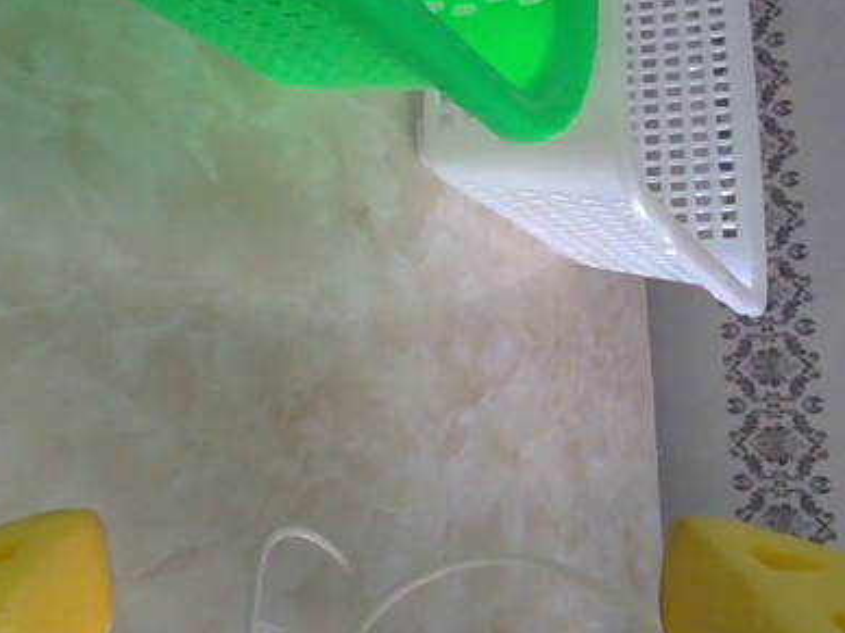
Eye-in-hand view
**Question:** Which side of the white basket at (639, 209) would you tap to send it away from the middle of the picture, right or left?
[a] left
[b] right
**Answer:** a

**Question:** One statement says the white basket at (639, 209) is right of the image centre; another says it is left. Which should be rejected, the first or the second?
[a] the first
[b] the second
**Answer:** b

